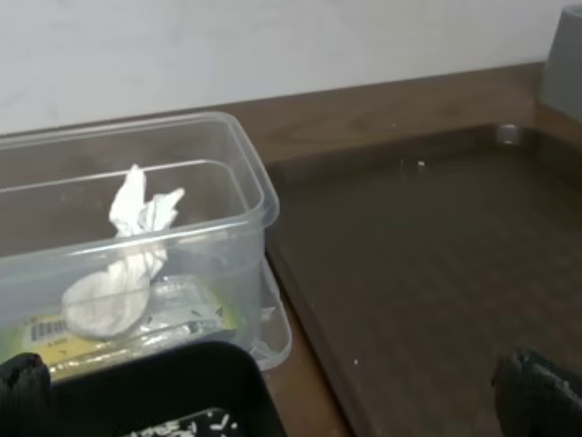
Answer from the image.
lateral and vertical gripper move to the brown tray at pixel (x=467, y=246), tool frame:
14.0 cm to the right / 12.7 cm down
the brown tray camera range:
37.6 cm
